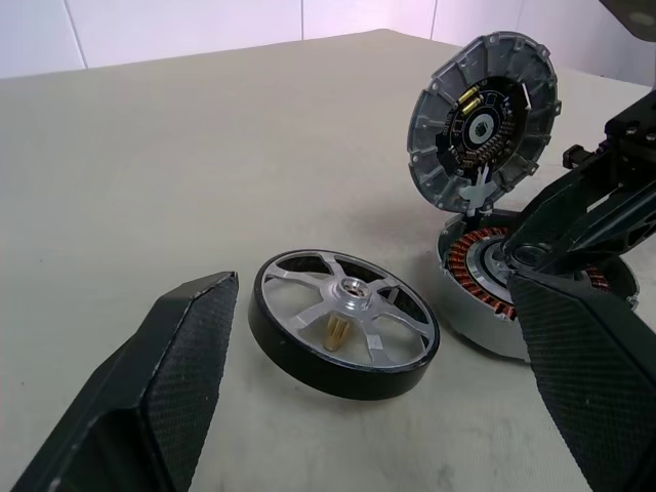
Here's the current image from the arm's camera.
deeper of the point at (570, 387) and the lid at (483, 118) ... the lid at (483, 118)
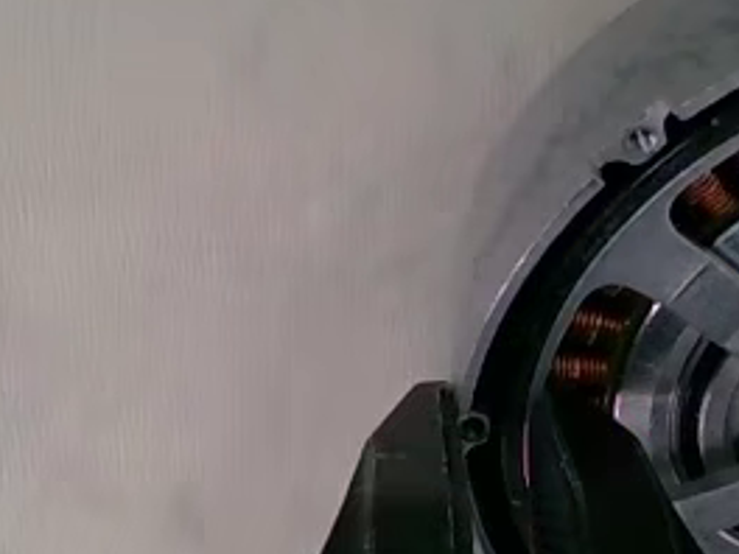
deeper of the motor housing at (608, 188) and the point at (191, 197) ... the point at (191, 197)
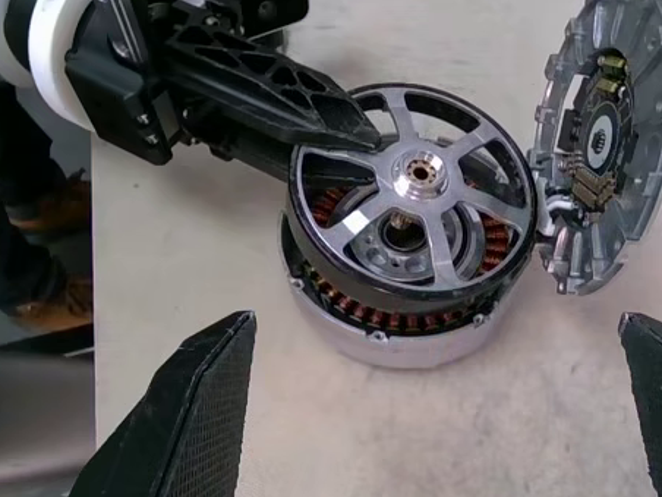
deeper of the point at (542, 179) and the dark copper-wound motor housing at (397, 302) ... the point at (542, 179)
